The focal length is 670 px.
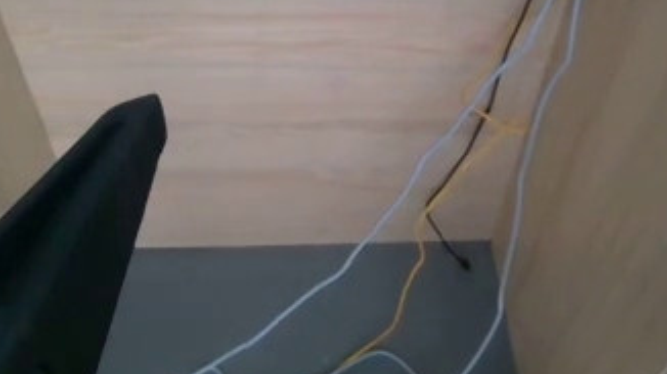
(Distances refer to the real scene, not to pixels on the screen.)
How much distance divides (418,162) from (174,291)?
1.503 ft

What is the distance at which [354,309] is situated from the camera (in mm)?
1136

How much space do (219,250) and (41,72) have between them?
0.438 meters

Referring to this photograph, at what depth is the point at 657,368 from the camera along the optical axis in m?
0.668

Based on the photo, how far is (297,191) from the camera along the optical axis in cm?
111.2

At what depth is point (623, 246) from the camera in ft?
2.381

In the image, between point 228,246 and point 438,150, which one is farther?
point 228,246

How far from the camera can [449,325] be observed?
1.123 metres

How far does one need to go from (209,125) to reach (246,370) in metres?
0.388

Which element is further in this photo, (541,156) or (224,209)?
(224,209)

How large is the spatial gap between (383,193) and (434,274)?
176 mm

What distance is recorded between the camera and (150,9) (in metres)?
0.829

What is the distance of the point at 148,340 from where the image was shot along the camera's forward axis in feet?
3.631

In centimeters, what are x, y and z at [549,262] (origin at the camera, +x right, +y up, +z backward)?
(30.1, -10.8, -93.6)

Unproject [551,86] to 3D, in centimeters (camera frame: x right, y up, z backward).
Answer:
(29.4, 13.4, -89.3)

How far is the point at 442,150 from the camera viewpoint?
1034mm

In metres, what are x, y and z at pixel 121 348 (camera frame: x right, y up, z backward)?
(-0.335, -0.257, -1.109)

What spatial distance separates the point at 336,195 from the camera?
111.9 cm

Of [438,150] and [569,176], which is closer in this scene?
[569,176]

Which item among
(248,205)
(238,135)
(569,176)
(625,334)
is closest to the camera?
(625,334)

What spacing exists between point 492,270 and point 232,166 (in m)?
0.481

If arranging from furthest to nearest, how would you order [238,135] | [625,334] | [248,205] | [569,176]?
1. [248,205]
2. [238,135]
3. [569,176]
4. [625,334]

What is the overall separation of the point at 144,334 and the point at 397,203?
458 mm
